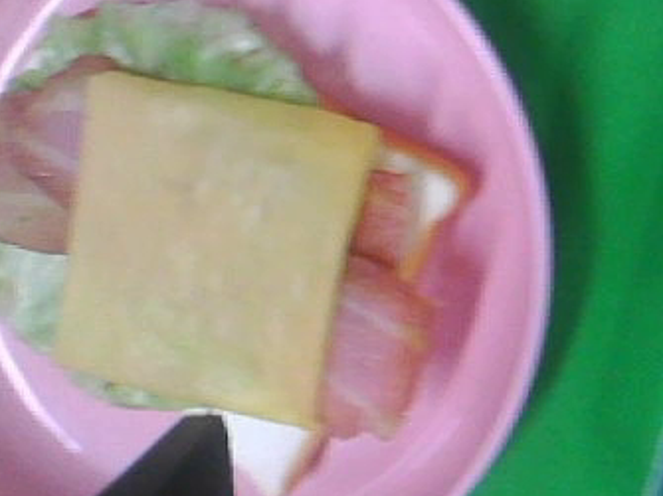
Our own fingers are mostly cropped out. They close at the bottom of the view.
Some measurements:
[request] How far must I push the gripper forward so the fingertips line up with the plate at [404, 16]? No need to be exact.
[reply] The gripper's remaining advance to be level with the plate at [404, 16] is 17 cm.
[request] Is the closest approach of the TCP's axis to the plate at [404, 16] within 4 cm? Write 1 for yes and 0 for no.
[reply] 1
